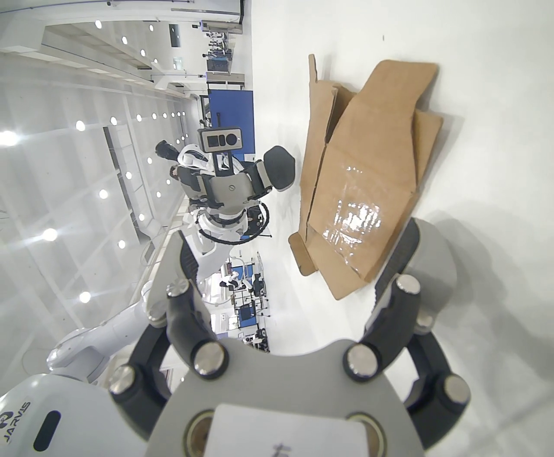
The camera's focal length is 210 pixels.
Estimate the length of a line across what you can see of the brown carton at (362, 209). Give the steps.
Physical size ≈ 15.6 cm
Edges: (353, 291), (378, 64)
Size in pixels = √((378 - 353)² + (291 - 64)²) = 228 px
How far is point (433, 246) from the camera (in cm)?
8.0
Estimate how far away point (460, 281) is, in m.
0.09
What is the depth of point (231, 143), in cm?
33.2
